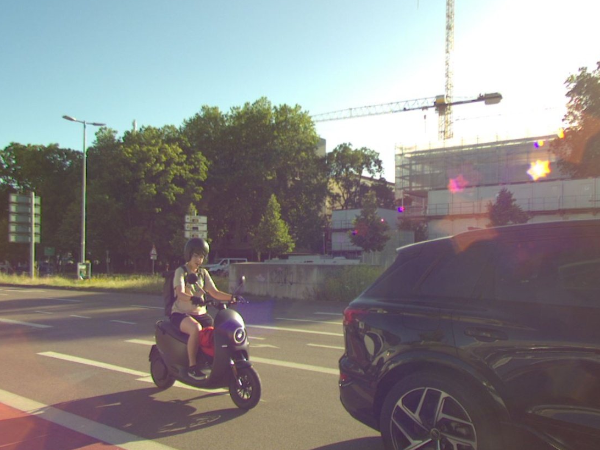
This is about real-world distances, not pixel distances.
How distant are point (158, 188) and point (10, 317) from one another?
48.5m

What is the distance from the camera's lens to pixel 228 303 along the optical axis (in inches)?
217

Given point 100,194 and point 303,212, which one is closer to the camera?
point 100,194

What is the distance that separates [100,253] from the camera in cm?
7031

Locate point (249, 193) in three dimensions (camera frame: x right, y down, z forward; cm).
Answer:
(-688, -402, 7373)

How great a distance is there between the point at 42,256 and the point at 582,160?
62.1 metres

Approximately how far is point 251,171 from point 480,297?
71847 millimetres

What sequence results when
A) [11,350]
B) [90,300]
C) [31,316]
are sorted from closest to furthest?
1. [11,350]
2. [31,316]
3. [90,300]

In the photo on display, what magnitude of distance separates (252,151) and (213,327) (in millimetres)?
74862

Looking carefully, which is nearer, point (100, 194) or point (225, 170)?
point (100, 194)

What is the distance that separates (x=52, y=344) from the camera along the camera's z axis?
975 cm

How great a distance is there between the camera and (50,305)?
1802 cm

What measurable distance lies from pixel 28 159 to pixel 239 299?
78571mm

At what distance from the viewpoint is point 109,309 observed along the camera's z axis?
16.4 m

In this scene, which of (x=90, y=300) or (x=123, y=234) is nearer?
(x=90, y=300)

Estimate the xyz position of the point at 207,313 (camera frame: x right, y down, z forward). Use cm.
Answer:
(-100, 92, 584)

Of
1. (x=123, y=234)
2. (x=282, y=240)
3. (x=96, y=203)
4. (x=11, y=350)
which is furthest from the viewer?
(x=123, y=234)

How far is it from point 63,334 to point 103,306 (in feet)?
21.7

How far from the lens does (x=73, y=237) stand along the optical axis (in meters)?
57.0

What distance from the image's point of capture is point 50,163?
75769 mm

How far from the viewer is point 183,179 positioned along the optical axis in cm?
6627

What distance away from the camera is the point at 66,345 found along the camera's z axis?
9.46 meters

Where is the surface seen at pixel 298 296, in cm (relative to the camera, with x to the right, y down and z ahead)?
(-5, 216, 1676)
